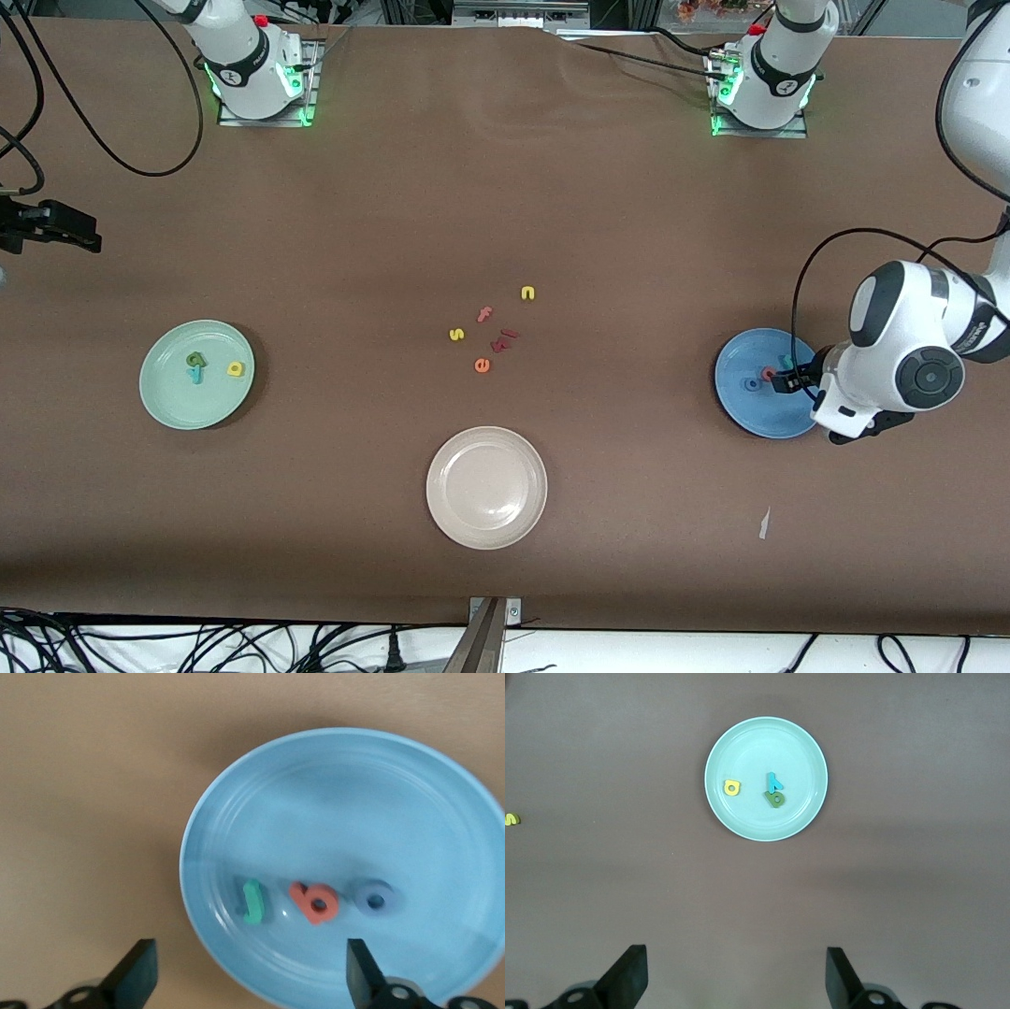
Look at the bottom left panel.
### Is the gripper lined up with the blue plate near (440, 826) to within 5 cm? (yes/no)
no

